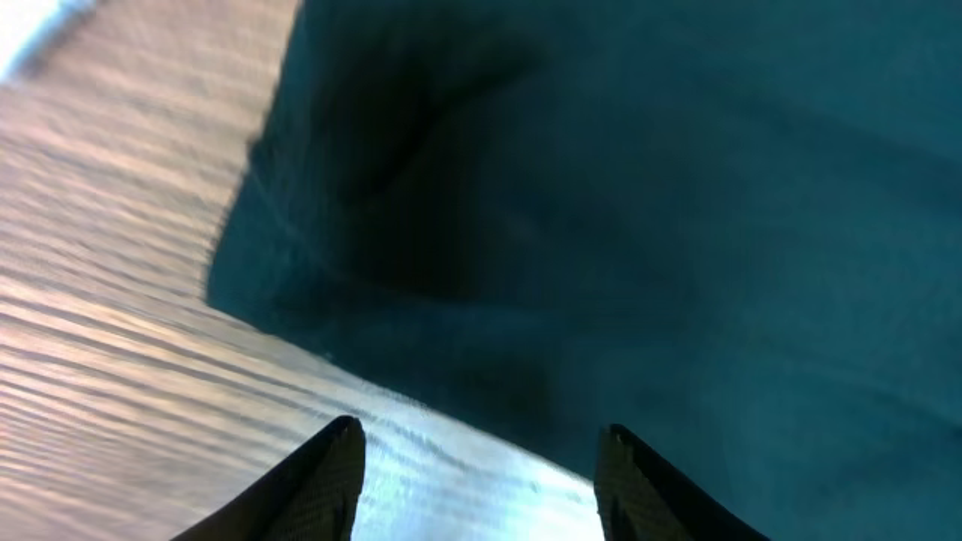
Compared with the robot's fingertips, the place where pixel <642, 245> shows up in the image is higher.
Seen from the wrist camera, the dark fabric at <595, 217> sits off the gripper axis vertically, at 0.029 m up.
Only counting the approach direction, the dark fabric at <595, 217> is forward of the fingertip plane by 0.050 m.
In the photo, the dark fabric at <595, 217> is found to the right of the gripper.
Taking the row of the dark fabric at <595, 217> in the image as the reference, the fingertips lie below it.
